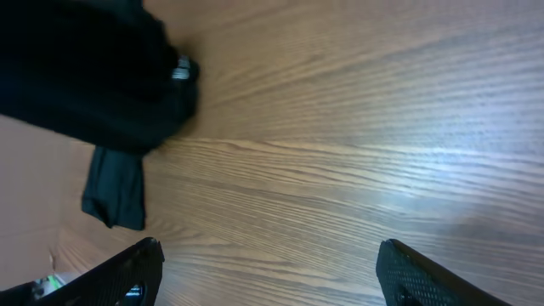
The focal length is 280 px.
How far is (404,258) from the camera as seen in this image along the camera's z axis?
0.077 meters

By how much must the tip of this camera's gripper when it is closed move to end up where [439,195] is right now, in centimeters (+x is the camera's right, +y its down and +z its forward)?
(17.5, 1.0, 18.7)

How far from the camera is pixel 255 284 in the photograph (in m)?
0.405

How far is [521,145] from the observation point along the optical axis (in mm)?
248

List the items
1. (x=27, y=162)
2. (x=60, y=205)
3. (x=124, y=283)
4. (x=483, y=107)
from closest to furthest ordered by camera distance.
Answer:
1. (x=124, y=283)
2. (x=483, y=107)
3. (x=27, y=162)
4. (x=60, y=205)

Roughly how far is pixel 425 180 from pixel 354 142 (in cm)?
8.8

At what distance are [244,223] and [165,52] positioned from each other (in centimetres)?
32.6

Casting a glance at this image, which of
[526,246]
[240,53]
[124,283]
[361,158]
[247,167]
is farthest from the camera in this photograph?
[240,53]

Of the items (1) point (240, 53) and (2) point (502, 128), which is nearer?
(2) point (502, 128)

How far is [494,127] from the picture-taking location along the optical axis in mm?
261

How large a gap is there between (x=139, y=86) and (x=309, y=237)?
0.353 m

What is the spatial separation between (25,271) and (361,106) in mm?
1021

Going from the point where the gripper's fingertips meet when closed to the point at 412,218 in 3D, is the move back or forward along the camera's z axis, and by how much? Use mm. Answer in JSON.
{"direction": "forward", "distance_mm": 200}

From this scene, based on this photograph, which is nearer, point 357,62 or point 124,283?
point 124,283

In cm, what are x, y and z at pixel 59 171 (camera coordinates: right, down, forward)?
(-64.7, 6.0, 83.9)

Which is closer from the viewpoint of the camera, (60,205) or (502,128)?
(502,128)

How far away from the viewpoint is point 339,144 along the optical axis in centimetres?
34.9

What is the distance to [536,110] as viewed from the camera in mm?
245

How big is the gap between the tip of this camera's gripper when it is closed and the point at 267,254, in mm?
323

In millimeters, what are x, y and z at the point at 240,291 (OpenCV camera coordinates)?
(-45, 213, 420)

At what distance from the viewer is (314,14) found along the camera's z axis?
387 millimetres

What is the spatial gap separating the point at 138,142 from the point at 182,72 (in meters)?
0.148

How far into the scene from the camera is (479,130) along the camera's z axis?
10.52 inches

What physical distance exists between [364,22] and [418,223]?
0.811 feet

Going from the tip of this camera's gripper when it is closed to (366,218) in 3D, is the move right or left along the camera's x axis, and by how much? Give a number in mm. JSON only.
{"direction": "right", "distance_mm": 114}

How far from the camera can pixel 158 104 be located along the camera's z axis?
0.473 meters

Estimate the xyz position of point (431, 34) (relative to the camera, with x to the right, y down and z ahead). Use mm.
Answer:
(177, -129, 299)
